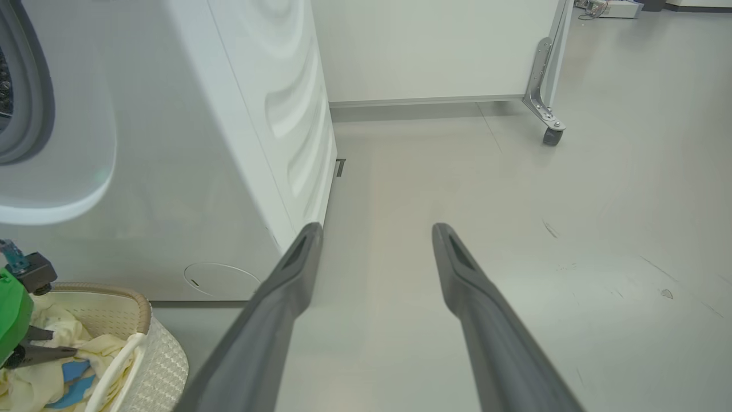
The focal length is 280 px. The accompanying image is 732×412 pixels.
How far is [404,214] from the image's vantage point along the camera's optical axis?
1.973ft

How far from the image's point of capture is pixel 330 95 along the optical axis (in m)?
0.834

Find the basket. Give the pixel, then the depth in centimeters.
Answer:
(154, 354), 31.3 centimeters

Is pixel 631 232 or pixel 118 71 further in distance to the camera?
pixel 631 232

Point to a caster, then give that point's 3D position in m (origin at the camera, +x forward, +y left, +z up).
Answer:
[552,136], at (0.726, -0.501, 0.238)

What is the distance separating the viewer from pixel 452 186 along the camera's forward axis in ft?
2.153

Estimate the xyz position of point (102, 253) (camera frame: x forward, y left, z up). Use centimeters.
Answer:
(35.8, 34.2, -3.5)

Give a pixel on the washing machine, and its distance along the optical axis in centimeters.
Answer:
(171, 172), 26.6 centimeters

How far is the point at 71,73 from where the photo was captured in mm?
222

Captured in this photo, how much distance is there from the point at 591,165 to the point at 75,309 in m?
1.044

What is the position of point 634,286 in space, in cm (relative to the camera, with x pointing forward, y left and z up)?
(44.3, -45.1, -10.0)

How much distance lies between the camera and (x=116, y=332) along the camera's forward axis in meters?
0.398

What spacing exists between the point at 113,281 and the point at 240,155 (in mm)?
332

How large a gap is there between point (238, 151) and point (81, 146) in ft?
0.561

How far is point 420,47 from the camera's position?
0.726 metres

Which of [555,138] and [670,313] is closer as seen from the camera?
[670,313]

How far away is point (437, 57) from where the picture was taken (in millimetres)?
743

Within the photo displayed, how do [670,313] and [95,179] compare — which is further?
[670,313]

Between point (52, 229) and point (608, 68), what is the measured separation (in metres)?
1.764

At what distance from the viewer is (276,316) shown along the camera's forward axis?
0.072 m
